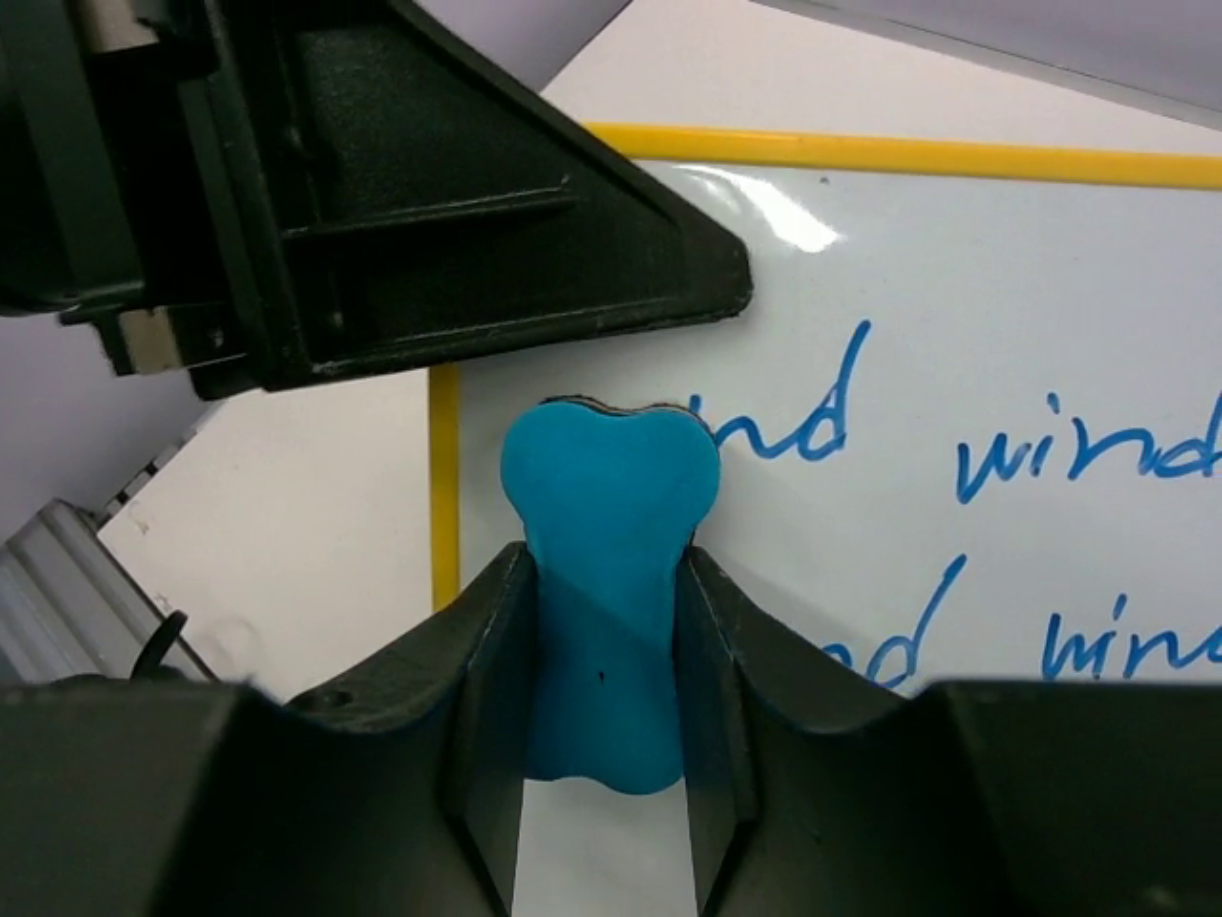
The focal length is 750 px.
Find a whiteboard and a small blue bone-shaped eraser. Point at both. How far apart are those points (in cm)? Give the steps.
Whiteboard: pixel (944, 325), depth ≈ 14.5 cm
Small blue bone-shaped eraser: pixel (613, 488), depth ≈ 13.0 cm
Offset in the image plane ≈ 7.1 cm
Depth offset = 14.5 - 13.0 = 1.5 cm
Straight-line distance = sqrt(offset in the image plane^2 + depth offset^2) = sqrt(7.1^2 + 1.5^2) = 7.3 cm
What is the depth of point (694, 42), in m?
0.674
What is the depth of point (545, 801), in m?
0.163
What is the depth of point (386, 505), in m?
0.511
